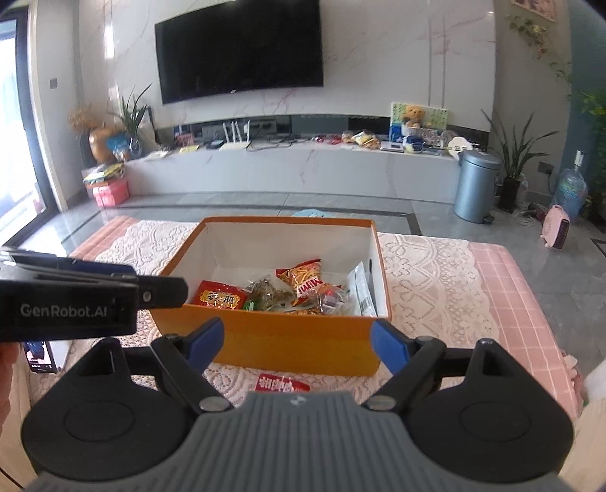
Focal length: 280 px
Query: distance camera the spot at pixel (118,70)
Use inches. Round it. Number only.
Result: 66
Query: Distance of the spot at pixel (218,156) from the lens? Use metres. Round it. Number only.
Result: 1.80
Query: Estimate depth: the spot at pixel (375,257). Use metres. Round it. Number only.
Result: 0.41
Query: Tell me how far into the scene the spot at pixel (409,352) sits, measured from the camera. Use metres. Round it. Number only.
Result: 0.09
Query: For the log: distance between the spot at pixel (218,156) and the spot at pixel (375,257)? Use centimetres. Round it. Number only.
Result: 168
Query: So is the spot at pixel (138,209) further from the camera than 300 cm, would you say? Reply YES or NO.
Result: NO
